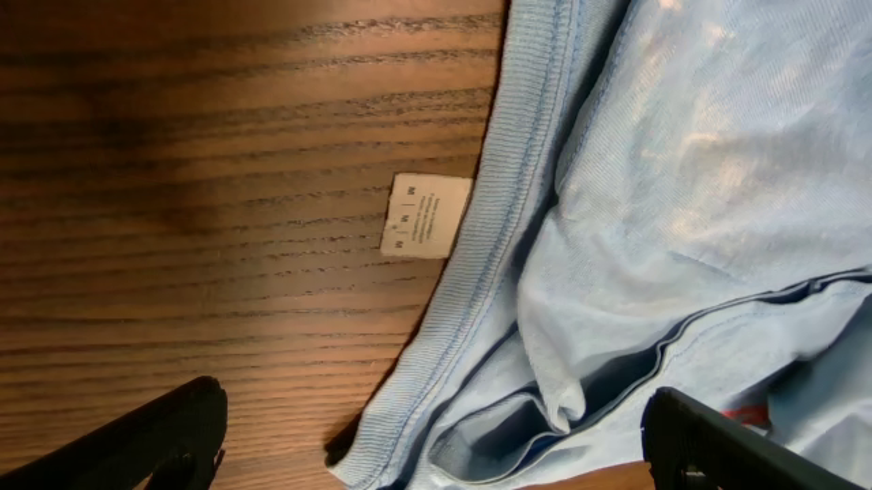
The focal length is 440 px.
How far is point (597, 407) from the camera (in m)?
0.186
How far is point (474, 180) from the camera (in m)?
0.131
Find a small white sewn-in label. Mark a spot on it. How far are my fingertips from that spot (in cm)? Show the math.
Where the fingertips would meet: at (432, 402), depth ≈ 9.5 cm
Small white sewn-in label: at (425, 215), depth ≈ 13.2 cm
Ahead = object depth - fingertip depth = 13.2 - 9.5 = 3.7 cm
Right of the fingertips ≈ -0.2 cm
Down from the fingertips ≈ -4.3 cm
Distance = √(ahead² + right² + down²) = √(3.7² + (-0.2)² + (-4.3)²) = 5.7 cm
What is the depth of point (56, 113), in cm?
9.2
